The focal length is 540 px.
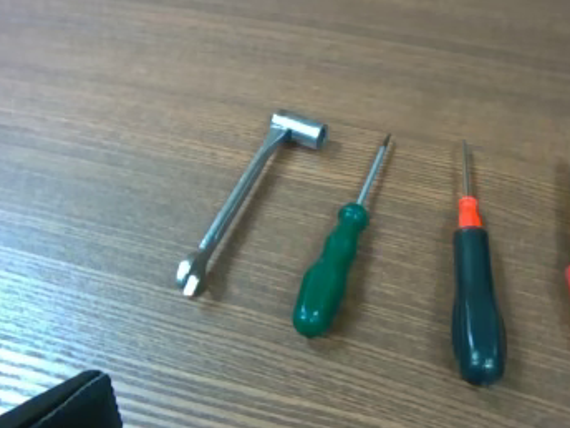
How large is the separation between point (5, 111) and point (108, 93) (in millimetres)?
60

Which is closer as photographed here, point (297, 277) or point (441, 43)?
point (297, 277)

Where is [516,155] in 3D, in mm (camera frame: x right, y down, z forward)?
(137, -35, 301)

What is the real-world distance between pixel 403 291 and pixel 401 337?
0.024m

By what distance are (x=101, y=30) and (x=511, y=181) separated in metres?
0.312

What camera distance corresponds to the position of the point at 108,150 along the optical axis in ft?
1.087

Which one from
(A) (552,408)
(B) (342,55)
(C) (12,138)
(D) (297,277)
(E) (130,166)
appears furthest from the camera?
(B) (342,55)

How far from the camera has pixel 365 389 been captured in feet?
0.729

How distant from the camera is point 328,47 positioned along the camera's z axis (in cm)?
38.5

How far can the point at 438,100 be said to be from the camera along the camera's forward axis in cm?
33.8

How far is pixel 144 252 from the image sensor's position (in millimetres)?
280

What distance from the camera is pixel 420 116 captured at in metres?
0.329

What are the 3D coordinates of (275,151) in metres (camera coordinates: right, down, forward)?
(-0.004, -0.036, 0.319)

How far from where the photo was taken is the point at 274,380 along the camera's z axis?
9.06 inches

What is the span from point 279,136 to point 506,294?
151mm

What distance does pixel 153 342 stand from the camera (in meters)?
0.247

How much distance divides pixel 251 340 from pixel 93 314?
73 millimetres

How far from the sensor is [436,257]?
0.260 m

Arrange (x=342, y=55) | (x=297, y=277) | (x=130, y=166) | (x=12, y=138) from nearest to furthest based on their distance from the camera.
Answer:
(x=297, y=277) < (x=130, y=166) < (x=12, y=138) < (x=342, y=55)

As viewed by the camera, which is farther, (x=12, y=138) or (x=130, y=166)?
(x=12, y=138)

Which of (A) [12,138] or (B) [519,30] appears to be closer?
(A) [12,138]

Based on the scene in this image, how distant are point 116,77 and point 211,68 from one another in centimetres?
6.1

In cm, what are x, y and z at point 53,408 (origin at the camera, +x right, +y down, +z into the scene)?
(-3.3, 2.8, 8.5)
